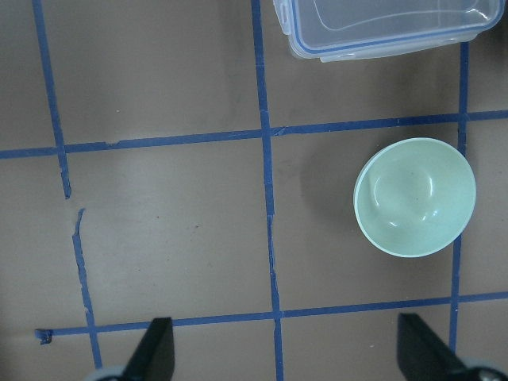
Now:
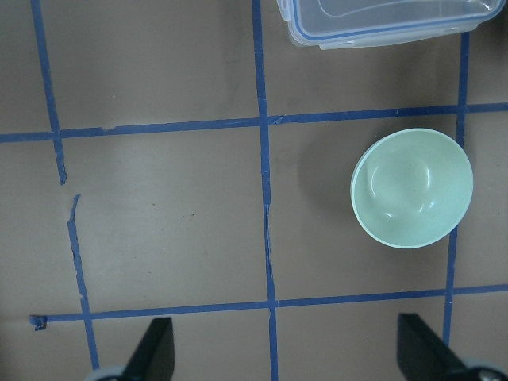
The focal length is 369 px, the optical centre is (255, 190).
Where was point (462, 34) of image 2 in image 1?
[461, 44]
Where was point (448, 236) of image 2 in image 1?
[452, 244]
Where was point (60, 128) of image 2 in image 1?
[65, 143]
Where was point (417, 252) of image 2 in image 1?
[421, 261]
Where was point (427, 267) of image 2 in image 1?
[432, 276]
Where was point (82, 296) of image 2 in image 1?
[87, 309]
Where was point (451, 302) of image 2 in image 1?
[456, 310]
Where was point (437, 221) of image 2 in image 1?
[441, 230]
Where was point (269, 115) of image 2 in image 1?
[271, 127]
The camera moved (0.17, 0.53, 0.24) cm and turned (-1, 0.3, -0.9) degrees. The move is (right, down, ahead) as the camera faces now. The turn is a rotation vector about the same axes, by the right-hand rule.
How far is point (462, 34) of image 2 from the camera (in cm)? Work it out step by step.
Match in image 1: (461, 44)
Lens distortion: small
Corrected for the turn = (461, 44) rotated by (1, -0.3, 0.9) degrees = (462, 40)
Disparity in y = 40 − 34 = 6 px, too small to triangulate
Depth ≈ 42.1 cm
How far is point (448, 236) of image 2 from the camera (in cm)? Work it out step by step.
Match in image 1: (452, 244)
Lens distortion: small
Corrected for the turn = (452, 244) rotated by (1, -0.3, 0.9) degrees = (448, 240)
Disparity in y = 240 − 236 = 4 px, too small to triangulate
Depth ≈ 47.6 cm
